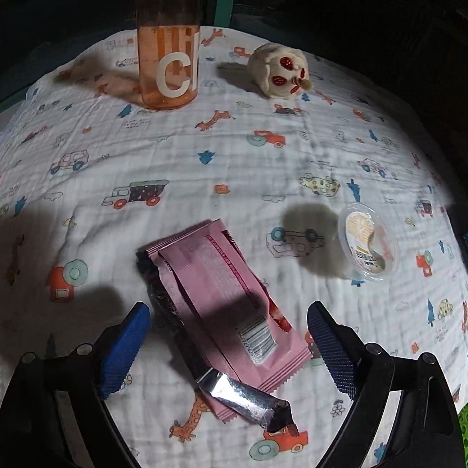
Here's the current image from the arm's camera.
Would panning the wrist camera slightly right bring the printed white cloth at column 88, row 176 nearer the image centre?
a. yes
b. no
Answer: b. no
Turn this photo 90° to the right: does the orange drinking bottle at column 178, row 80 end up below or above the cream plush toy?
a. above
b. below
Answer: a. above
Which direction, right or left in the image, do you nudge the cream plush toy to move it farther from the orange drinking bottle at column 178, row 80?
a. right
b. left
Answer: a. right
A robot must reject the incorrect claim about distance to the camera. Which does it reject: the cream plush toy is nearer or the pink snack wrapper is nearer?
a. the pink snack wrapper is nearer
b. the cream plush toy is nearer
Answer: b. the cream plush toy is nearer
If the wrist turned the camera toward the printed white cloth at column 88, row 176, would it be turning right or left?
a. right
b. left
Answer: b. left
